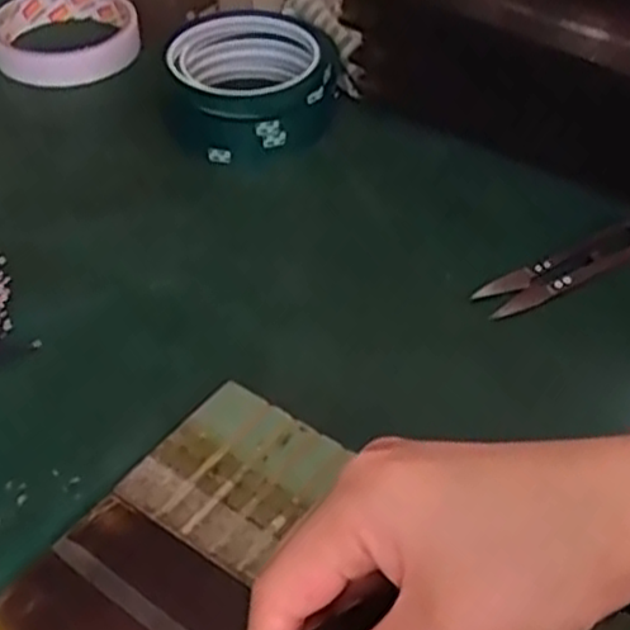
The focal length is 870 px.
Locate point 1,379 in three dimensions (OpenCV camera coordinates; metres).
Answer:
(-0.128, 0.026, 0.358)

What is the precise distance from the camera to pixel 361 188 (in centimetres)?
44.4

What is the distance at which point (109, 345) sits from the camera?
14.63 inches

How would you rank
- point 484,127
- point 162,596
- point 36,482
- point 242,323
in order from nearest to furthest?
1. point 162,596
2. point 36,482
3. point 242,323
4. point 484,127

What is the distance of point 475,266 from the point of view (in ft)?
1.33

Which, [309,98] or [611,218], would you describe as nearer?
[611,218]

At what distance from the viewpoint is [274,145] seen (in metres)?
0.46

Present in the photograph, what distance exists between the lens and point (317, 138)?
471 mm

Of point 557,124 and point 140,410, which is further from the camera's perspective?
point 557,124

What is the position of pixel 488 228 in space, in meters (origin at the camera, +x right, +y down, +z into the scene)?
(0.084, -0.041, 0.415)

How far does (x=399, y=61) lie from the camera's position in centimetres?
45.3

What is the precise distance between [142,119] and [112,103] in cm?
2.7

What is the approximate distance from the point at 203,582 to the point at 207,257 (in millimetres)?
170

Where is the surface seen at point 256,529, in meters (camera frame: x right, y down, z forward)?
(-0.020, 0.075, 0.302)

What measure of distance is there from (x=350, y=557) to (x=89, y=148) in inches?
12.56

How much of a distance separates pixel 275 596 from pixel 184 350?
0.15 m

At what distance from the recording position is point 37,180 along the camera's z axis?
45.1cm

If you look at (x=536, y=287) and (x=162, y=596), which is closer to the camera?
(x=162, y=596)

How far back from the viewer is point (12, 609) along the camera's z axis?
28.3cm

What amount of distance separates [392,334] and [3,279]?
0.565 feet

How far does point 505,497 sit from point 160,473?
0.469 ft

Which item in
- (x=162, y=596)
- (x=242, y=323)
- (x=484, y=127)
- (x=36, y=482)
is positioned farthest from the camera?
(x=484, y=127)

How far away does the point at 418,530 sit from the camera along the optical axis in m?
0.22
